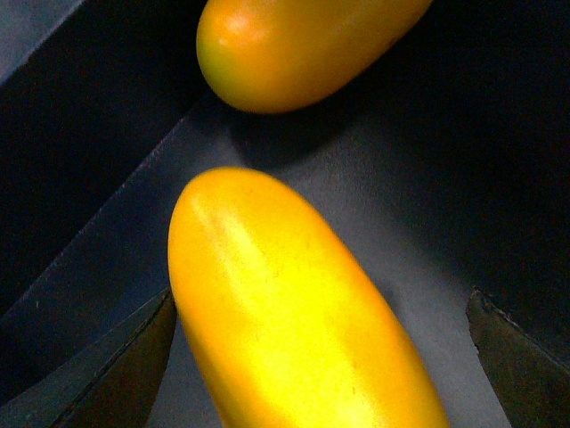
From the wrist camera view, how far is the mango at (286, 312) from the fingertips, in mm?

22

